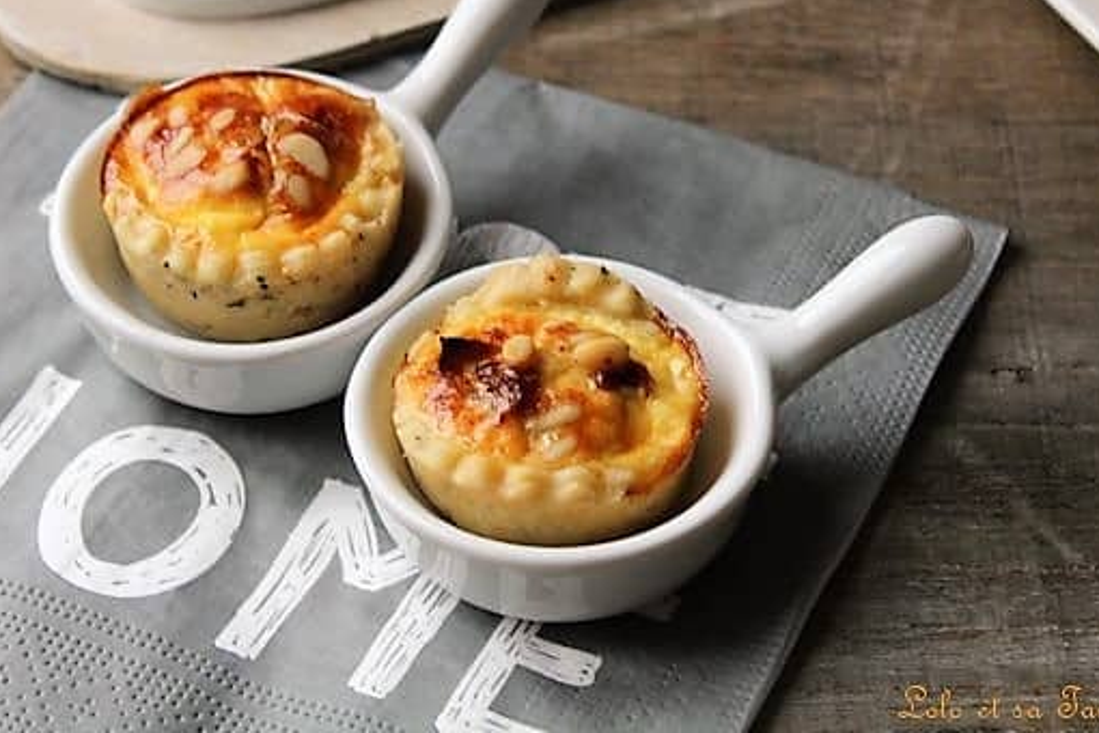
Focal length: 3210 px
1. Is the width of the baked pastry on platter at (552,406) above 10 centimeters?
no
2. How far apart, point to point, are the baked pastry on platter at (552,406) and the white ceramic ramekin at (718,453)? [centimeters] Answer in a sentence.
A straight line from the baked pastry on platter at (552,406) to the white ceramic ramekin at (718,453) would be 3.8 centimeters long.
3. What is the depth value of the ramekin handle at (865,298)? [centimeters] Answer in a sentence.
The ramekin handle at (865,298) has a depth from the camera of 63.7 centimeters.
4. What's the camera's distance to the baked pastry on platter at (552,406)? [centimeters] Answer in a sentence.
In camera coordinates, the baked pastry on platter at (552,406) has a depth of 60.2 centimeters.
